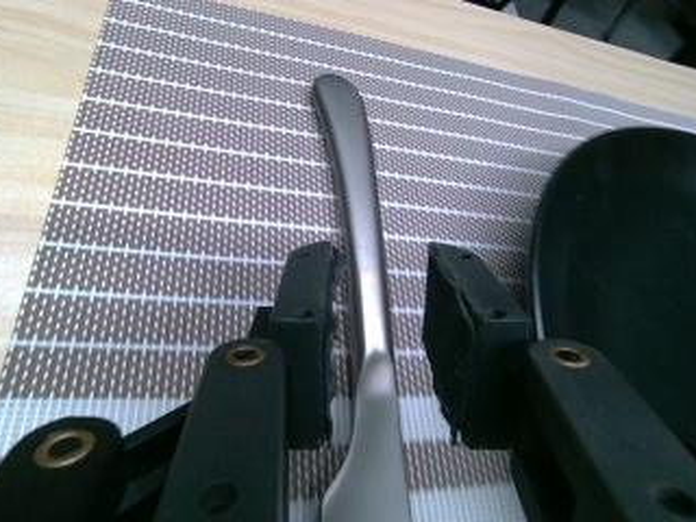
- Quick one: depth of the metal utensil? Tell me briefly.
- About 5.2 in from the camera.
- Point to the striped placemat, then give the depth in inches.
- (183, 205), 5.2 in
- Distance, the point at (177, 142) to the black plate seen at (684, 270)? Tell me briefly.
- Best guess: 7.2 in.
